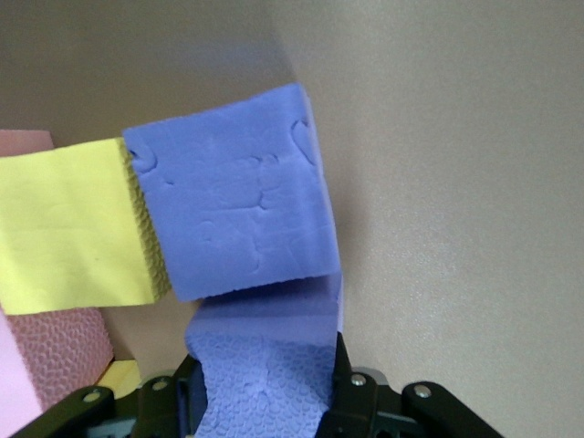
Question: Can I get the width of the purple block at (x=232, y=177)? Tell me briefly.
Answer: 2.3 inches or so.

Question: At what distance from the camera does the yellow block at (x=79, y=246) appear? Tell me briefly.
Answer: The depth is 4.8 inches.

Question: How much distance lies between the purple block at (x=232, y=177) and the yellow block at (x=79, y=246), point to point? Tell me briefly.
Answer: ~2.4 inches

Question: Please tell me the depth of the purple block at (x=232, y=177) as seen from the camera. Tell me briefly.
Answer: Somewhere near 4.4 inches.

